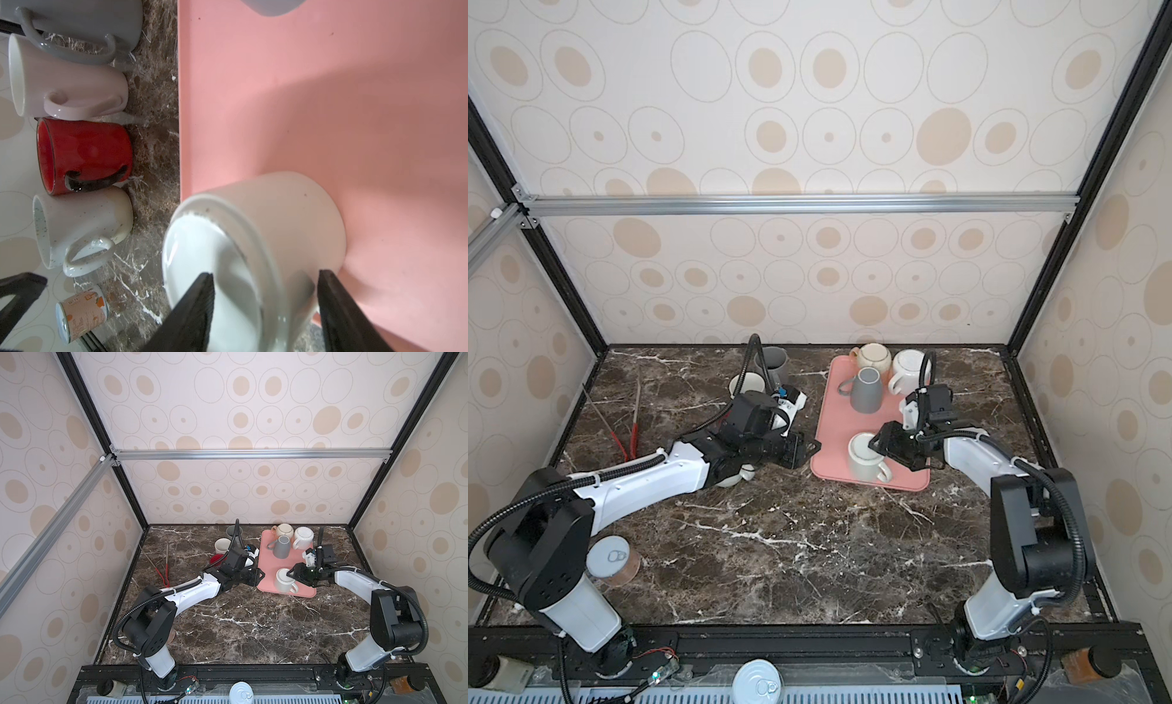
fingertip centering move for the tray at pixel <424, 137> (centimetres; use signs: + is left and down): (-8, -5)
the red mug at pixel <83, 153> forward separation from the gripper tips along the tool axis (centimetres): 17
the speckled mug at pixel <83, 226> lateral side vs the fingertips: left
